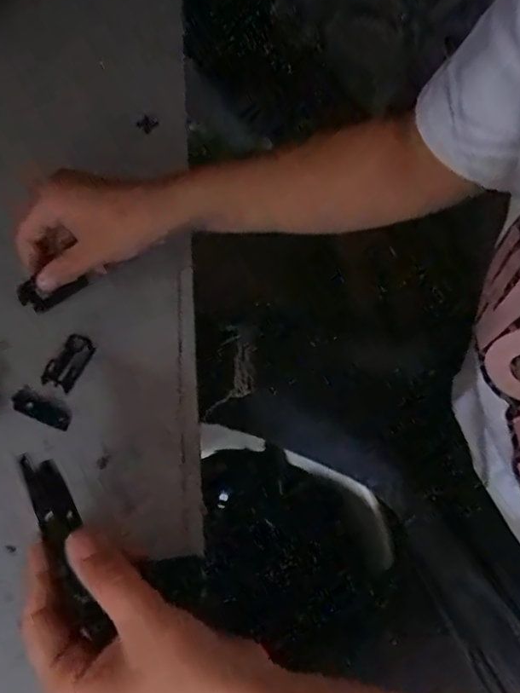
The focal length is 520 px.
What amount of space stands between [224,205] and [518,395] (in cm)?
21.3

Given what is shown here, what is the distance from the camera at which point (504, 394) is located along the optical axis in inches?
11.32

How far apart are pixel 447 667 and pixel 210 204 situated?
0.391 metres

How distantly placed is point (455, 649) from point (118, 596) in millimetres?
320

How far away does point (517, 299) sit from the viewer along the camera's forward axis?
26.3 centimetres

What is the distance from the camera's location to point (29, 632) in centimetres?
21.5

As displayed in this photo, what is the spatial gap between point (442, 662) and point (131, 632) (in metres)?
0.309

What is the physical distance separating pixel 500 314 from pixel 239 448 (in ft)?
1.291

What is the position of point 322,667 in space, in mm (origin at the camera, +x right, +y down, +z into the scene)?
(52, 269, 426)

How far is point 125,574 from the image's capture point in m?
0.218

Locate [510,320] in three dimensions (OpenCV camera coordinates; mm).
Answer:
(128, -13, 270)

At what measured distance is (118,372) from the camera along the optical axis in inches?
13.86

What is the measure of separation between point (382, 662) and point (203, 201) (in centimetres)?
38.7

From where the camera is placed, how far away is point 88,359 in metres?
0.352

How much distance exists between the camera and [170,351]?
1.197 feet

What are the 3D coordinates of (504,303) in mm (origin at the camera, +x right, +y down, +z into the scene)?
(125, -22, 272)

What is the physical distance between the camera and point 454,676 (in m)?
0.389

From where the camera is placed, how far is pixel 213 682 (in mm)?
196
